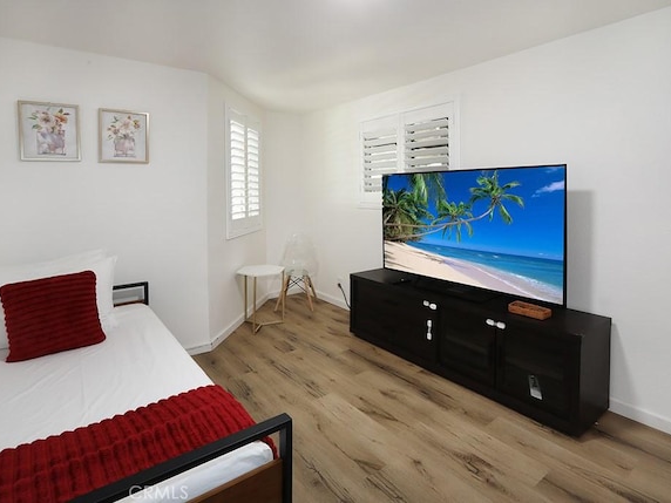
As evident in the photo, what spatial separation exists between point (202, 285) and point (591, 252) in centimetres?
299

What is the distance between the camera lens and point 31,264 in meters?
2.56

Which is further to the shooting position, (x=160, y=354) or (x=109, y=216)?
(x=109, y=216)

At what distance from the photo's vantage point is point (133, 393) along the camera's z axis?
1.78 m

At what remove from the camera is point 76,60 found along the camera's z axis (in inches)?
113

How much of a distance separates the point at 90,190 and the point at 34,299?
1.08 metres

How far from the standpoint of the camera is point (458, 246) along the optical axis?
2993mm

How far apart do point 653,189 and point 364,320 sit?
236 centimetres

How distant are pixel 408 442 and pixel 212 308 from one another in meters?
2.13

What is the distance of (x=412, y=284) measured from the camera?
3.36 m

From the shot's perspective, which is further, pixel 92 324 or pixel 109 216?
pixel 109 216

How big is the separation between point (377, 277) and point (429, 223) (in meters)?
0.75

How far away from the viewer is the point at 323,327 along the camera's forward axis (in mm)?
4074

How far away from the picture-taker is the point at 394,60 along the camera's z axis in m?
3.02

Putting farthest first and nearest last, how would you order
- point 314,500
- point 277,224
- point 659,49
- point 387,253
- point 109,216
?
1. point 277,224
2. point 387,253
3. point 109,216
4. point 659,49
5. point 314,500

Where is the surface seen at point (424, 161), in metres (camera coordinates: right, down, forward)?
(0.81, -0.83, 3.61)

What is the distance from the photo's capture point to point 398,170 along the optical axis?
12.7 ft

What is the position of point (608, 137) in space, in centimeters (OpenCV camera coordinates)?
(168, -70, 239)

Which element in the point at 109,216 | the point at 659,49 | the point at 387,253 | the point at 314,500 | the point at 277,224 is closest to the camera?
the point at 314,500

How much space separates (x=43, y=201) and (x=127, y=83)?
1041 mm

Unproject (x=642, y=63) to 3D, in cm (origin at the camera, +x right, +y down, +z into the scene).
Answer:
(177, -108, 223)

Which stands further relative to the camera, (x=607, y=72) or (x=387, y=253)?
(x=387, y=253)

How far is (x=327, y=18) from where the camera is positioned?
2326mm
